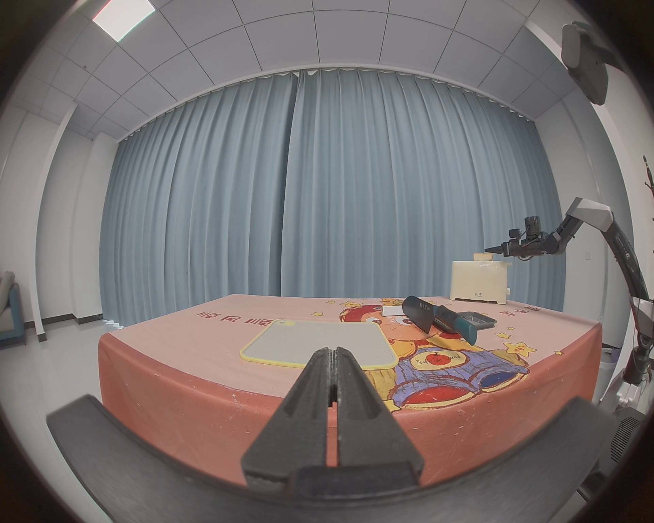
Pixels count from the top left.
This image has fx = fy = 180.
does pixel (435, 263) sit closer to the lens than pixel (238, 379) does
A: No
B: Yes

A

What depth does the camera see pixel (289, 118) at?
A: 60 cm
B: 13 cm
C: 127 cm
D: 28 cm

C

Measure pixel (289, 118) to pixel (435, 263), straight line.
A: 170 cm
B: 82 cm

A

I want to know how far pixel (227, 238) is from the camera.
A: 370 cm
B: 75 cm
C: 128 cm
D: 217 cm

C

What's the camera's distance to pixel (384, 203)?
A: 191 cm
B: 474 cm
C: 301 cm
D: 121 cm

D

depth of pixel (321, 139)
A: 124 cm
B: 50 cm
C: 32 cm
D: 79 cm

A

